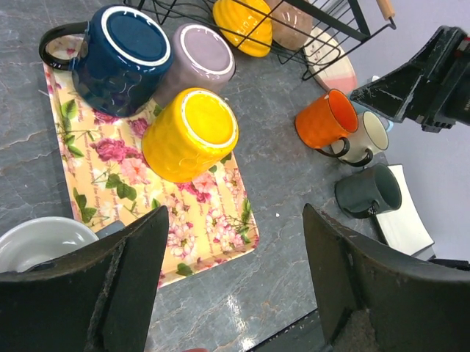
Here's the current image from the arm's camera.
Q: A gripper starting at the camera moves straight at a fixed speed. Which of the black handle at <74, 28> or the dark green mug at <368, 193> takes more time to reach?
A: the dark green mug
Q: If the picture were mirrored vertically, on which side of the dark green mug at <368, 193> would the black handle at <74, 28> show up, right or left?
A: left
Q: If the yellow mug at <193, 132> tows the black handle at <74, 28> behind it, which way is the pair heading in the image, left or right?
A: right
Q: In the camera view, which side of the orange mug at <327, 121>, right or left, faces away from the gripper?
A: right
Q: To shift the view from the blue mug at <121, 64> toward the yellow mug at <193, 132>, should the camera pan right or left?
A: right
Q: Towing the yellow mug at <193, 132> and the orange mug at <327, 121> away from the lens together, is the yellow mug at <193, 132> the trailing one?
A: yes
